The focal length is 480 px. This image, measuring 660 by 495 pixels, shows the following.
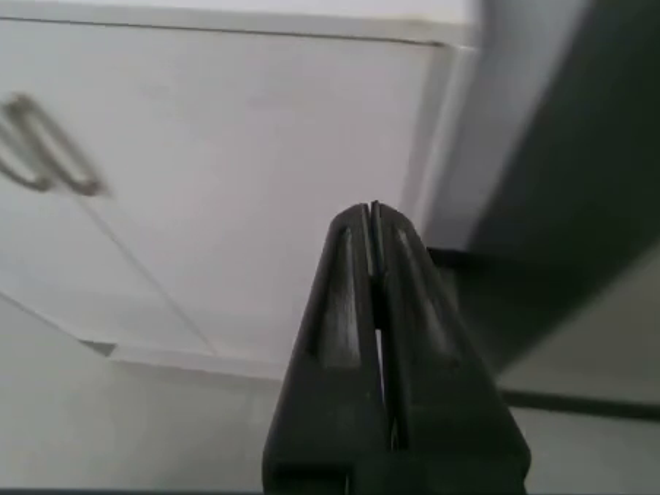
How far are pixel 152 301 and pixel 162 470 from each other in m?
0.50

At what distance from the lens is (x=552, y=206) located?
1.646 feet

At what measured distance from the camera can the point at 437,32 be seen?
0.23m

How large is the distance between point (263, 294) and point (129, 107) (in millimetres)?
298

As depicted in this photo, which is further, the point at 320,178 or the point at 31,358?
the point at 31,358

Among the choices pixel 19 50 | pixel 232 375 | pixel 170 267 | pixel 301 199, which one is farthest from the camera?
pixel 232 375

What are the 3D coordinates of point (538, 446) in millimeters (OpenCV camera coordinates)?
(416, 398, 946)

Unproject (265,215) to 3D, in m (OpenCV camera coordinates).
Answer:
(-0.055, -0.027, 0.399)

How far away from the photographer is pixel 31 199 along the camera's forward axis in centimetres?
41.4

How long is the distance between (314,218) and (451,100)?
16.2 cm

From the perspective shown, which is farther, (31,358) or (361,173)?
(31,358)

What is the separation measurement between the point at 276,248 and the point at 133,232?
138mm

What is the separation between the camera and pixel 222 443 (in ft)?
3.17

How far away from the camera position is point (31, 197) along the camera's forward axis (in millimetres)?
411

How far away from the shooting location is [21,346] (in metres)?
1.05

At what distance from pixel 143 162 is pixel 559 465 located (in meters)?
0.97

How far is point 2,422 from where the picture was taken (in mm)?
988

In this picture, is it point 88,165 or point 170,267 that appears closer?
point 88,165

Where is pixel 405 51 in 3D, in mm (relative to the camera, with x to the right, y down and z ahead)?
(37, -98, 237)

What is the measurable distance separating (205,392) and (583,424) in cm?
78.7

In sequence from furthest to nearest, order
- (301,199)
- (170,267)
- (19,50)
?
(170,267) → (301,199) → (19,50)

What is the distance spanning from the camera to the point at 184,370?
3.375ft

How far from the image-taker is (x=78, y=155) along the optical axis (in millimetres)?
350
